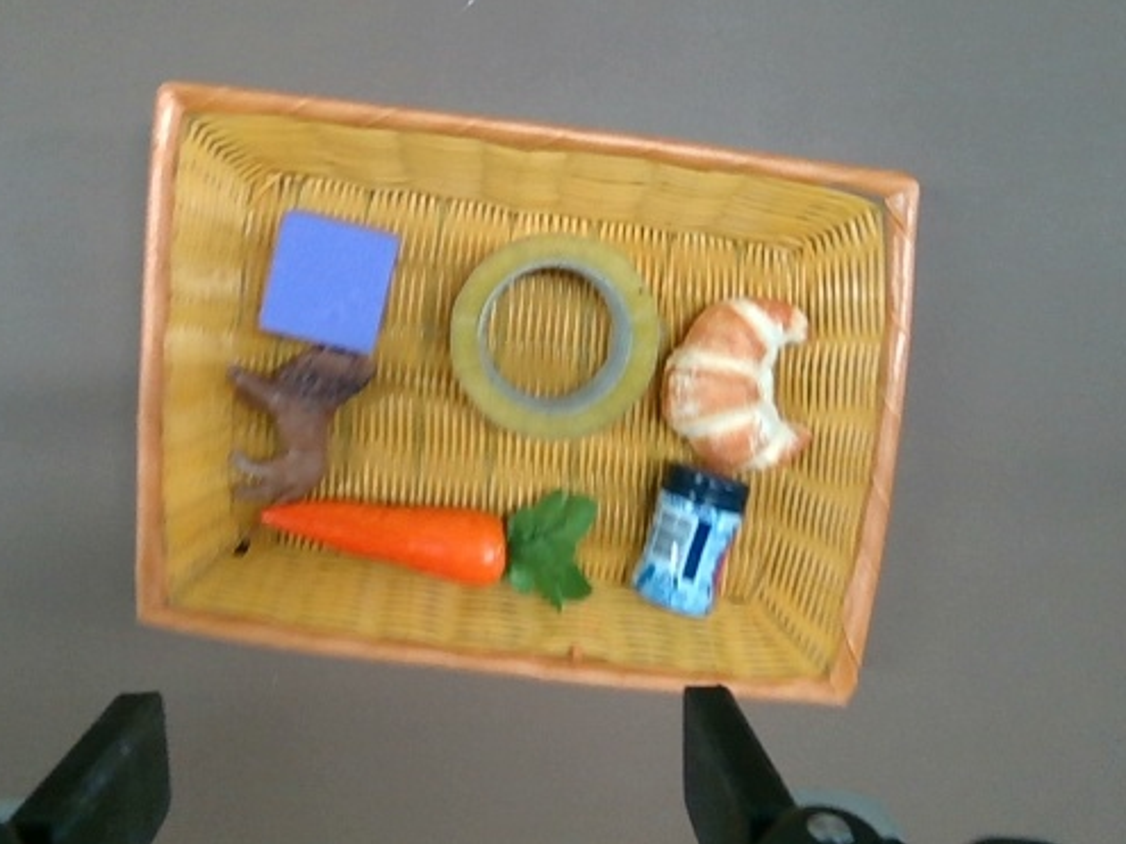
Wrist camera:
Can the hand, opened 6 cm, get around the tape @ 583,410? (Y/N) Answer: N
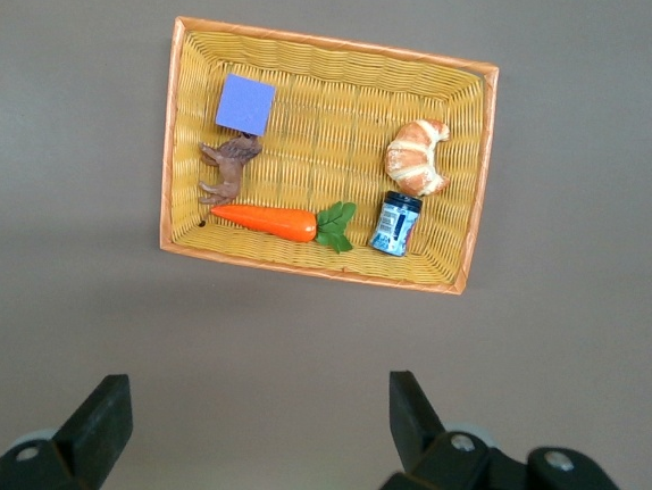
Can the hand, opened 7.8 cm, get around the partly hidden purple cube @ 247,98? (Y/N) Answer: Y
